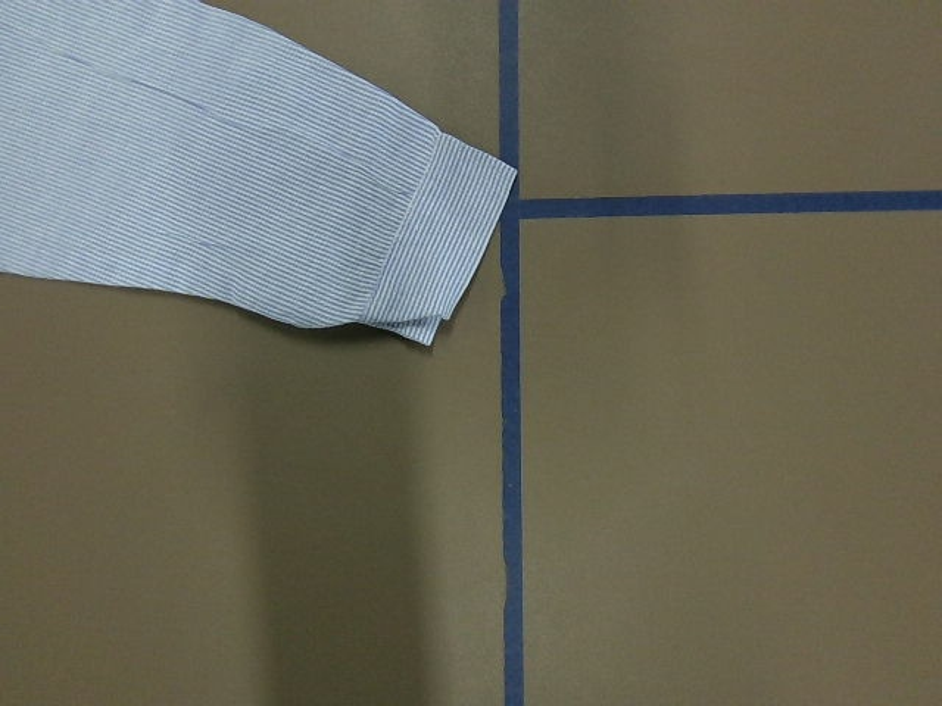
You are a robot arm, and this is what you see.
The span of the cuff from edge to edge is 43 mm.
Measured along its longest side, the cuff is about 101 mm.
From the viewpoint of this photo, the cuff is 344 mm away.
